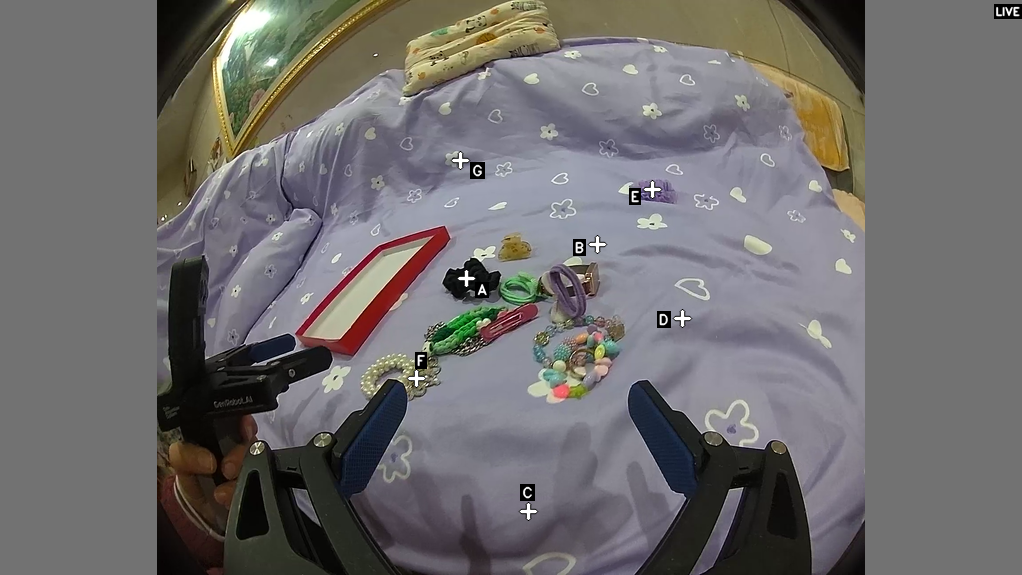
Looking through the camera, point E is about three hundred fifty millimetres away.
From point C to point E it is four hundred nineteen millimetres.
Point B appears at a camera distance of three hundred twenty-five millimetres.
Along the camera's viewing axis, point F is two hundred twenty-seven millimetres out.
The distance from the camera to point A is three hundred twenty-four millimetres.
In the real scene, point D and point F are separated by two hundred thirty-one millimetres, point to point.
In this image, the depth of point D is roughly one hundred eighty-nine millimetres.
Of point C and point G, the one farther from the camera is point G.
